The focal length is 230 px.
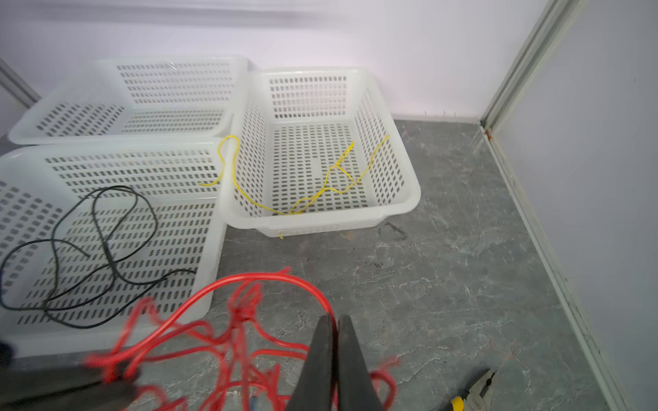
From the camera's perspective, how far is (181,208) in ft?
1.356

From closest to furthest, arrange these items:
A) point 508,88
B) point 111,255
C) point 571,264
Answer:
1. point 111,255
2. point 571,264
3. point 508,88

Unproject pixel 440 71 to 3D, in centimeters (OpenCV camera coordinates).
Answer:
(24.2, -26.6, 51.9)

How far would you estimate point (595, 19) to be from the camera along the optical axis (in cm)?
36.2

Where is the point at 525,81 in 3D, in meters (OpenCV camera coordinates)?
(0.406, -0.230, 0.485)

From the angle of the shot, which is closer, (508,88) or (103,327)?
(103,327)

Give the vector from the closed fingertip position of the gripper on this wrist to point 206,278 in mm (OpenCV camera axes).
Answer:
(-132, 29, 148)

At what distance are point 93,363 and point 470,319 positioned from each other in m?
0.377

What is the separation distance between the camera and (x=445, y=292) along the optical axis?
13.35 inches

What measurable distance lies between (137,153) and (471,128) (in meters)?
0.670

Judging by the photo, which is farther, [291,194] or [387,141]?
[291,194]

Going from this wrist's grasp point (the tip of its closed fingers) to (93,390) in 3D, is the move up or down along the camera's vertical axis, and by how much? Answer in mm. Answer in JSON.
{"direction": "down", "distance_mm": 26}

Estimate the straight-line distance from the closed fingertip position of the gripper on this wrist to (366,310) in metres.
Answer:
0.254

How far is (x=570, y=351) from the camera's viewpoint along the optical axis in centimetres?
29.9

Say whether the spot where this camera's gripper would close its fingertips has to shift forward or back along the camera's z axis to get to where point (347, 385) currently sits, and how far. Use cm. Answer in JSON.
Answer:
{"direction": "back", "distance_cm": 3.5}

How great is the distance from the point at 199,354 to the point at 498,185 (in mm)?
560

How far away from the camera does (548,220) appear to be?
0.424m

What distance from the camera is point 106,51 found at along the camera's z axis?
0.523 meters

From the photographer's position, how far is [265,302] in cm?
32.8

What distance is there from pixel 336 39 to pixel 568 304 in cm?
58.8

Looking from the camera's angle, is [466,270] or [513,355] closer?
[513,355]

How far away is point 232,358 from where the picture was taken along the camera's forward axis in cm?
28.6

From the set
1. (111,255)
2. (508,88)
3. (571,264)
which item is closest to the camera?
(111,255)

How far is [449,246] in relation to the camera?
379mm

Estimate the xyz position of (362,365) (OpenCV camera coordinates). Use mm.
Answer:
(9, 45, 66)

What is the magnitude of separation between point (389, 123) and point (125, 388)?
39.2cm

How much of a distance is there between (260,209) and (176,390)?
0.769ft
